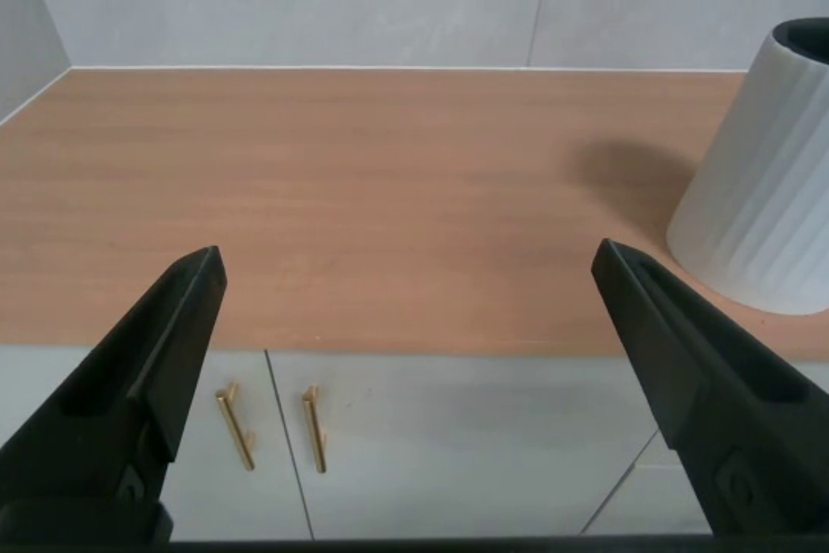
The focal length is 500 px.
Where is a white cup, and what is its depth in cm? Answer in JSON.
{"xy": [791, 169], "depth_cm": 33.9}
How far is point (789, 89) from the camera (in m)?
0.323
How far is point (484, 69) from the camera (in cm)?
78.7
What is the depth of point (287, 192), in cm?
52.7
